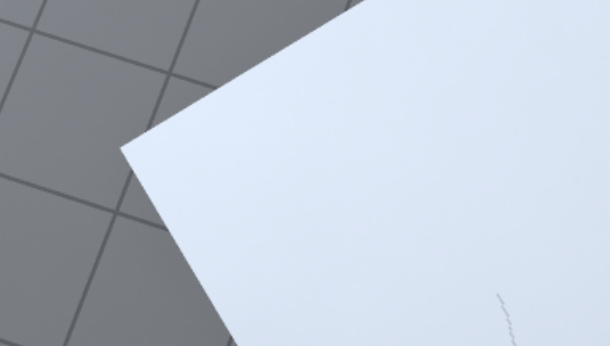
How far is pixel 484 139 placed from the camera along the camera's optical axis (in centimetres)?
14.9

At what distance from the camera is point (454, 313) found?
0.473 ft

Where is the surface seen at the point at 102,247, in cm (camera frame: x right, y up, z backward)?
(-3.1, -1.1, -15.6)

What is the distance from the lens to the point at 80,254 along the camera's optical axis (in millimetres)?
156

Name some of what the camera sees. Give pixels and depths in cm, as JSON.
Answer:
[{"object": "tile", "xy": [583, 220], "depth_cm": 14.5}]

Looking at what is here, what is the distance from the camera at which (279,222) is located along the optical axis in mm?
149

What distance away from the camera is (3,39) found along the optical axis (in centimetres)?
16.4

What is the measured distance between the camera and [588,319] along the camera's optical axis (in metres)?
0.14

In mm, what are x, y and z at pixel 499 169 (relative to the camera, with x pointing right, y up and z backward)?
(29, 0, -148)

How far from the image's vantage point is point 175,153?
0.501ft

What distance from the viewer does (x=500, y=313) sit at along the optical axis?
5.65 inches
